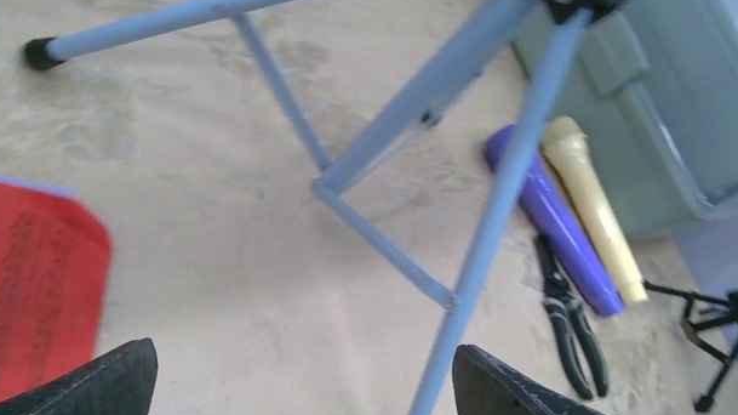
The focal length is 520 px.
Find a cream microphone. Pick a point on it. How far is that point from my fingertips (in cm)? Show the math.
Where the fingertips would meet: pixel (303, 353), depth ~ 14.8 cm
Cream microphone: pixel (566, 152), depth ~ 61.5 cm
Forward = object depth - fingertip depth = 61.5 - 14.8 = 46.7 cm
Right of the fingertips ~ 28.8 cm
Down from the fingertips ~ -15.9 cm
Total distance = sqrt(forward**2 + right**2 + down**2) = sqrt(46.7**2 + 28.8**2 + (-15.9)**2) = 57.1 cm
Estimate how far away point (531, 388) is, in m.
0.105
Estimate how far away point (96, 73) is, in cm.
37.6
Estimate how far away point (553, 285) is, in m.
0.545
